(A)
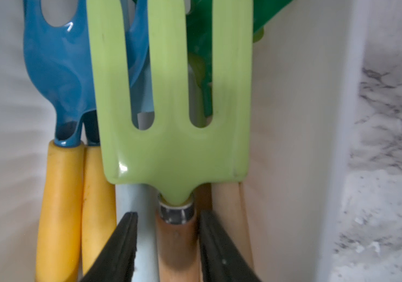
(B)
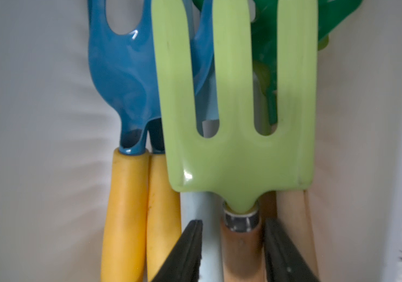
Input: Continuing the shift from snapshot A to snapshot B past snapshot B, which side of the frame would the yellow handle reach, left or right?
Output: Right.
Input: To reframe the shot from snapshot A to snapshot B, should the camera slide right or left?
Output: Left.
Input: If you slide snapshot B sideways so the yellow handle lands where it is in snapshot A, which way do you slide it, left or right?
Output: Left.
